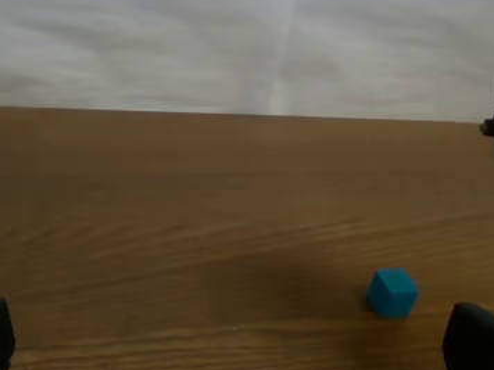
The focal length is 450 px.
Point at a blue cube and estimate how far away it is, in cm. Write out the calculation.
Position in the image: (394, 288)
Opposite edges: (369, 292), (418, 292)
Span in the image = 418 − 369 = 49 px
True span ≈ 3.7 cm
Distance = focal length × true span / span in the image = 450 × 3.7 / 49 = 34.0 cm
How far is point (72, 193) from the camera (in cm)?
44.3
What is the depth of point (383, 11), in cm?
64.3
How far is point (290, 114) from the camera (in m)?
0.698
